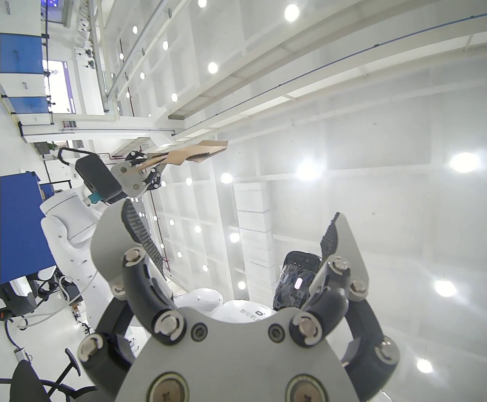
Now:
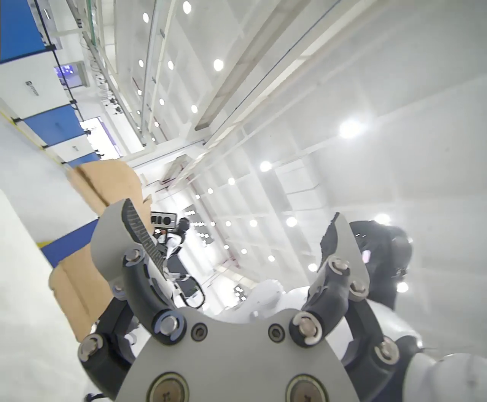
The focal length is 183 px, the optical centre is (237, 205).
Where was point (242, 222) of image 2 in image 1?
[187, 225]
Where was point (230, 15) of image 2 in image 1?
[240, 29]
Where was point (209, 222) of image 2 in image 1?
[152, 215]
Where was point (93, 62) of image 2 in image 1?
[83, 6]
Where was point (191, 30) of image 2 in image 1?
[198, 24]
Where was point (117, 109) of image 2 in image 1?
[90, 62]
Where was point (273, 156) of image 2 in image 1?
[236, 171]
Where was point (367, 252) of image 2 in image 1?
[300, 279]
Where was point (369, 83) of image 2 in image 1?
[332, 140]
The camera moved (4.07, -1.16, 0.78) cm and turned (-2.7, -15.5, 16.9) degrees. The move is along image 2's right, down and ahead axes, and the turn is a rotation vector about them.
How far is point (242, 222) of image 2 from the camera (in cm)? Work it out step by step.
In image 1: (187, 225)
Lens distortion: small
Corrected for the turn = (187, 225) rotated by (2.7, 15.5, -16.9) degrees = (243, 222)
Parallax in x = 243 - 242 = 1 px, too small to triangulate
Estimated depth ≈ 809.3 cm
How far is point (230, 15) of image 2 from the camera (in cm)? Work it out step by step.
In image 1: (240, 29)
Lens distortion: too large to triangulate
Estimated depth ≈ 359.3 cm
